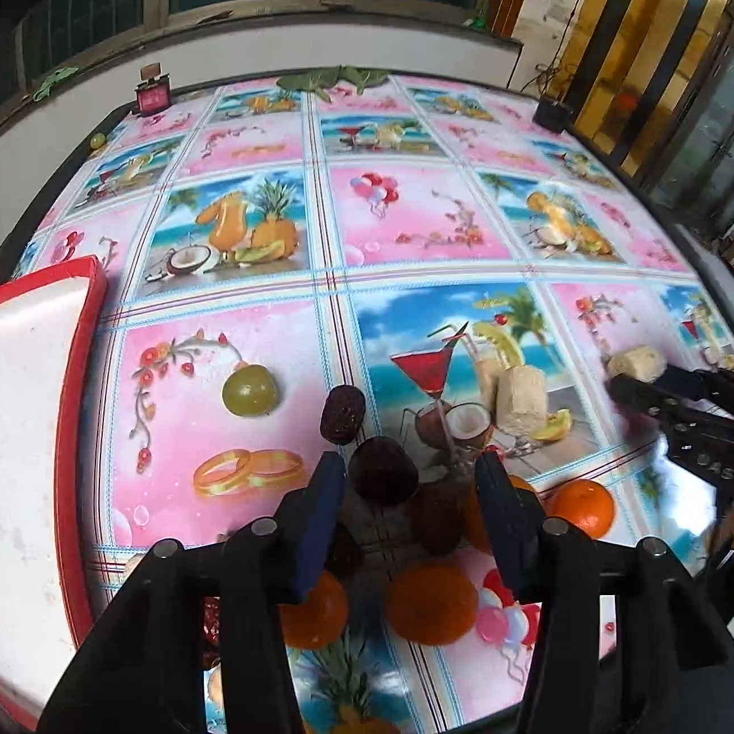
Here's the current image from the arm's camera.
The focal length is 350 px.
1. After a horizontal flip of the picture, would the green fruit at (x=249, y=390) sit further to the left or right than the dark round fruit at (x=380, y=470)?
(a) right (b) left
a
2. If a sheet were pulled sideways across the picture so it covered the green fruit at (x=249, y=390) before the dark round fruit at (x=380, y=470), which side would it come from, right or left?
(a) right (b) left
b
